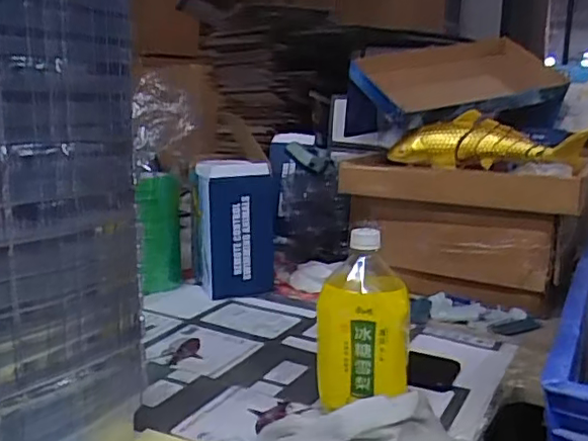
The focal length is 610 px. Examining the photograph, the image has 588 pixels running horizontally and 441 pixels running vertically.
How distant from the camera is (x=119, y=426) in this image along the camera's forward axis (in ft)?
1.874

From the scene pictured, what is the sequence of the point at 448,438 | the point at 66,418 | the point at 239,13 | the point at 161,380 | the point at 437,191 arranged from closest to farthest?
the point at 66,418 < the point at 448,438 < the point at 161,380 < the point at 437,191 < the point at 239,13

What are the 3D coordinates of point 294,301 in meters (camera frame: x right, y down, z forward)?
(0.000, 0.138, 1.024)

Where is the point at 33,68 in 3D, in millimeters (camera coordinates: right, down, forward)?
(-187, -109, 429)

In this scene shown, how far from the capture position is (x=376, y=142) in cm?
126.6

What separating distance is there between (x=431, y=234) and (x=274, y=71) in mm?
511

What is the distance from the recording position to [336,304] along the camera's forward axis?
617 millimetres

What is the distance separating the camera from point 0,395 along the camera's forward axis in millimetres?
444

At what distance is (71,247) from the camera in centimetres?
47.3

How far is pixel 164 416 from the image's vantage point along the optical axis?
653 millimetres

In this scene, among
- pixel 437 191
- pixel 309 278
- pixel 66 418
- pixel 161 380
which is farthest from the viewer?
pixel 309 278

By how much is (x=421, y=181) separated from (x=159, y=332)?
0.478 m

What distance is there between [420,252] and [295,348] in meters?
0.320

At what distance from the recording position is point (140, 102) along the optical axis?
0.977 m

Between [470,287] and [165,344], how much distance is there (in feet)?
1.672

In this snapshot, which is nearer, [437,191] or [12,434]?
[12,434]

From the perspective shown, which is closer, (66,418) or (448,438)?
(66,418)

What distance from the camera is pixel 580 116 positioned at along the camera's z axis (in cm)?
130.5

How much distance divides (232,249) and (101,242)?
1.663ft

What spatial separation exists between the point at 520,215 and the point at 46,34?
0.750 meters

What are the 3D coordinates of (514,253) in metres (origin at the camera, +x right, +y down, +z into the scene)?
(0.348, 0.052, 0.970)

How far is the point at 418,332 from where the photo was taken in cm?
91.1
